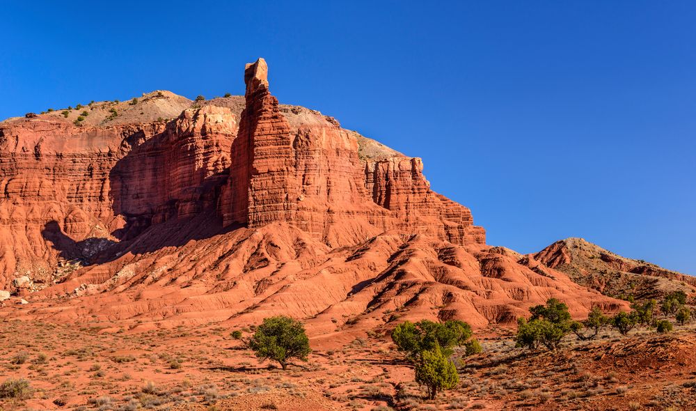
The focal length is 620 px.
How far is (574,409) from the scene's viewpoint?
27766mm

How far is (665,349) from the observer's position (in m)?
32.5

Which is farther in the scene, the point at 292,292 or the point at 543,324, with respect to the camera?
the point at 292,292

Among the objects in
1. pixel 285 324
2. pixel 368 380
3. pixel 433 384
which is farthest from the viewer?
pixel 285 324

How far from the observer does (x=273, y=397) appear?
32.2 m

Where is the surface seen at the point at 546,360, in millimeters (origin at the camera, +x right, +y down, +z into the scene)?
(12534, 9768, 39344)

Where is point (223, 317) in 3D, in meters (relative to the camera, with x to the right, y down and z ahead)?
(-15.02, 13.43, 75.00)

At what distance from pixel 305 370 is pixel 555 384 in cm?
2101

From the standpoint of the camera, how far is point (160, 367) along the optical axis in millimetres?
47156

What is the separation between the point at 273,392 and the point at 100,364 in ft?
64.5

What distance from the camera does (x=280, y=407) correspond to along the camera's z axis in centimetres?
3061

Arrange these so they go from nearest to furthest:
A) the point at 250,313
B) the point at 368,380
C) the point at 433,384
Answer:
the point at 433,384, the point at 368,380, the point at 250,313

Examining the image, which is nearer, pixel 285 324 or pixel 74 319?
pixel 285 324

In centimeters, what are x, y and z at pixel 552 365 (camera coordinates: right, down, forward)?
(1237, 964, 3766)

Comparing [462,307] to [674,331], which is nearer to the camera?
[674,331]

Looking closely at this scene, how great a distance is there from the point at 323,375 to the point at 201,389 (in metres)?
12.5

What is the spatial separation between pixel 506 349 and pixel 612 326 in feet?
61.9

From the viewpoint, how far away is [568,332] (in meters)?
48.4

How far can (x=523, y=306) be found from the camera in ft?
258

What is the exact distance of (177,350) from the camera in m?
57.2

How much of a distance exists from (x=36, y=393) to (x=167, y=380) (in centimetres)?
817

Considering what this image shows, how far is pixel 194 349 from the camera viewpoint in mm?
58562

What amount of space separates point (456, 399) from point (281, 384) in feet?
36.3
